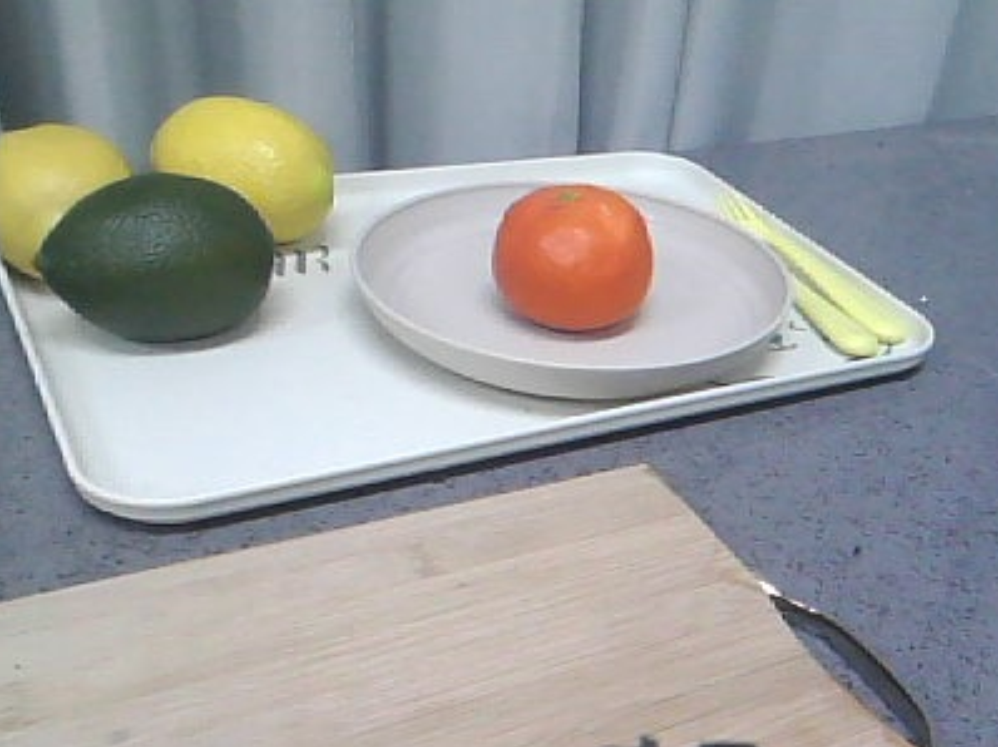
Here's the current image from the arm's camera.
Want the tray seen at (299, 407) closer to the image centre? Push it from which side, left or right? Left
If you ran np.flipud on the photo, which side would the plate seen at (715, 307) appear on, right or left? Right
